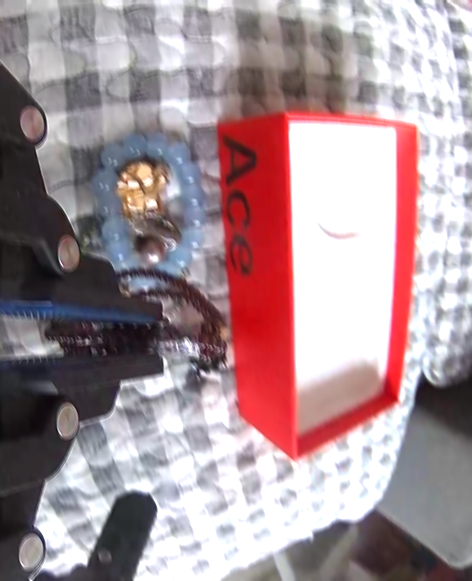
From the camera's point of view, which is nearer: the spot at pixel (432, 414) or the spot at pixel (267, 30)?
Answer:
the spot at pixel (267, 30)
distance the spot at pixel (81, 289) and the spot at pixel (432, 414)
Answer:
43.3cm
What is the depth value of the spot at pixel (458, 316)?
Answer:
41.1cm
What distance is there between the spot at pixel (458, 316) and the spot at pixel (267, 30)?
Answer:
35.4cm
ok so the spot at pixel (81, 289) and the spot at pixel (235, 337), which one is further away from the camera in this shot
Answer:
the spot at pixel (235, 337)
